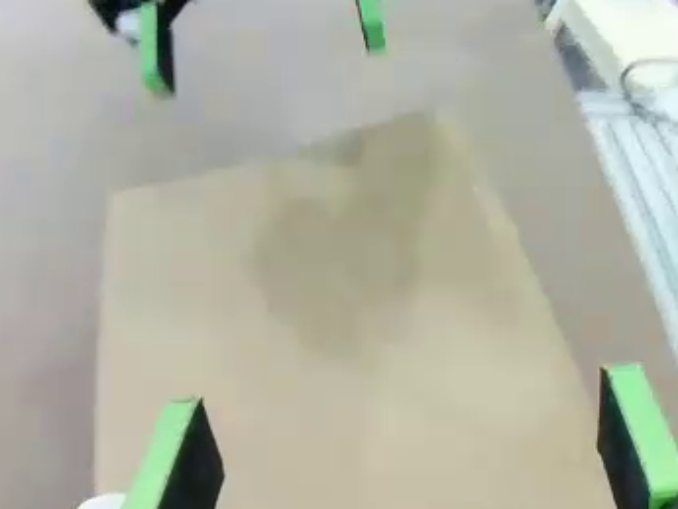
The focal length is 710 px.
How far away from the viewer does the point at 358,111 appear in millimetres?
555

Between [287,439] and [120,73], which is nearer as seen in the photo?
[287,439]

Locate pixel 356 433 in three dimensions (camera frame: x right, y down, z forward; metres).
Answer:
(0.006, 0.068, 0.264)

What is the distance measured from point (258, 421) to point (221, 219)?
112 millimetres

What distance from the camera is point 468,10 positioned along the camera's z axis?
0.670 metres

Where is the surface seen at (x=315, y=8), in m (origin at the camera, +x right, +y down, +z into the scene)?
(-0.025, -0.237, 0.662)

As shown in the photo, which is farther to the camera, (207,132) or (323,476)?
(207,132)

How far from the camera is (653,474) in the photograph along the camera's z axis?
0.364ft

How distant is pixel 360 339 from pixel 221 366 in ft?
0.193

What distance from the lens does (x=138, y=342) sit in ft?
0.998

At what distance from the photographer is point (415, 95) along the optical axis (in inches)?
22.46

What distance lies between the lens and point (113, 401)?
285mm

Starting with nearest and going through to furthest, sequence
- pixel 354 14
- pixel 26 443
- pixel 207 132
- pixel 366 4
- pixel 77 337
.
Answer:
pixel 366 4 → pixel 26 443 → pixel 77 337 → pixel 207 132 → pixel 354 14

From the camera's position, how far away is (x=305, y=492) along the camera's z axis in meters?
0.253

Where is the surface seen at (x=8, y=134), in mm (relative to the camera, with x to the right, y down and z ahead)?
(-268, -92, 528)

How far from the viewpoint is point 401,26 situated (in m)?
0.645

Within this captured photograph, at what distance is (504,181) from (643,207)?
0.257m

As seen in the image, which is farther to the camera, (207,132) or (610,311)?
(207,132)

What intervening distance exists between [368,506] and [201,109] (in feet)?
1.274

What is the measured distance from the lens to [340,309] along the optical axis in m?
0.299

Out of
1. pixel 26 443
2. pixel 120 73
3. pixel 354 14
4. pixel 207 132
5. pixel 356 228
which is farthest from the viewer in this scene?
pixel 354 14

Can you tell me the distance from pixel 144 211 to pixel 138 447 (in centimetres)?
13.2

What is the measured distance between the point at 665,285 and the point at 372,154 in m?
0.395
